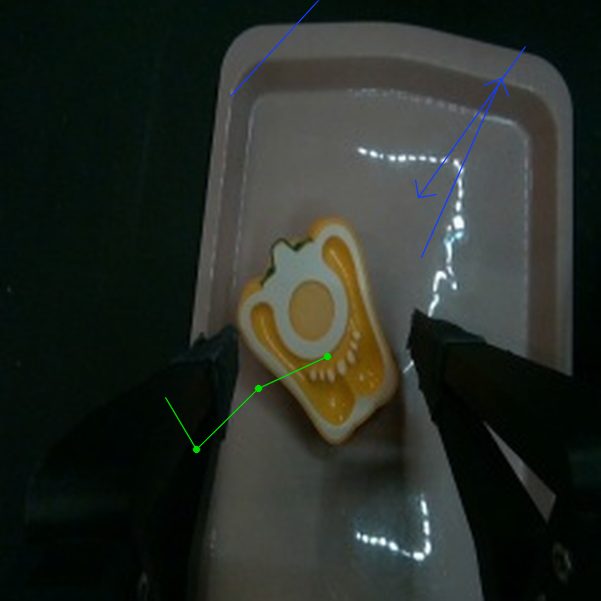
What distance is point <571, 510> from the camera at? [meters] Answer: Approx. 0.071 m.
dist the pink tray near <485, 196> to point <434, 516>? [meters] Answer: Approx. 0.109 m.
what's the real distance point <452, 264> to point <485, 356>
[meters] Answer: Approx. 0.080 m.
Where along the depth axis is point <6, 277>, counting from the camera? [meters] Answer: Approx. 0.185 m.
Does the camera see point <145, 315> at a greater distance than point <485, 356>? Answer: Yes.
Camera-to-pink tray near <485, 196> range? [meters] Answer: Approx. 0.183 m.
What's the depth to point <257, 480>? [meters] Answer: Approx. 0.171 m.
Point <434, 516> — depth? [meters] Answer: Approx. 0.168 m.
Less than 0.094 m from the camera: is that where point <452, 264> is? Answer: No.
